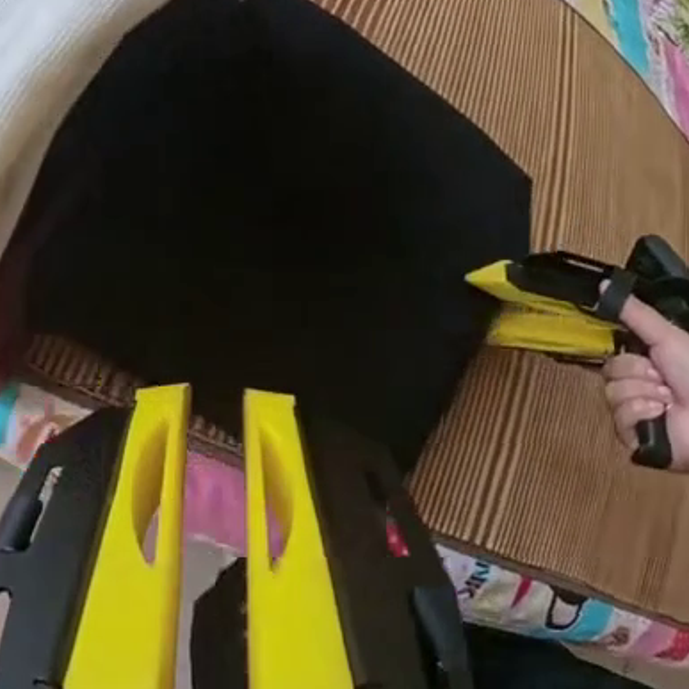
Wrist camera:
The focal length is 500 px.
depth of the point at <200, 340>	21.6 centimeters.
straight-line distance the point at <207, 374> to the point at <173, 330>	2.5 centimeters.
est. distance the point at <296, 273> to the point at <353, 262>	3.3 centimeters.
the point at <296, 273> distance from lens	24.2 centimeters.
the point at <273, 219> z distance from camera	24.0 centimeters.
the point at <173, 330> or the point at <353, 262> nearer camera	The point at <173, 330>.
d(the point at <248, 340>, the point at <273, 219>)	6.2 centimeters.
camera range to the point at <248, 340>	22.7 centimeters.
